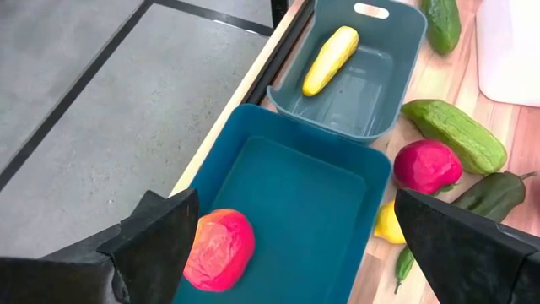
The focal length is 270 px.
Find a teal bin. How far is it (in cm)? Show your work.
Pixel: (353, 109)
Opposite edges: (302, 43), (408, 82)
Size in the image = √((408 − 302)² + (82 − 43)²) = 113 px
Physical size ≈ 14.8 cm
Distance = focal length × physical size / size in the image = 270 × 14.8 / 113 = 35.4 cm
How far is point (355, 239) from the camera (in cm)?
29.8
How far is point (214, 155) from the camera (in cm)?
31.3
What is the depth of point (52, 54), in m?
1.61
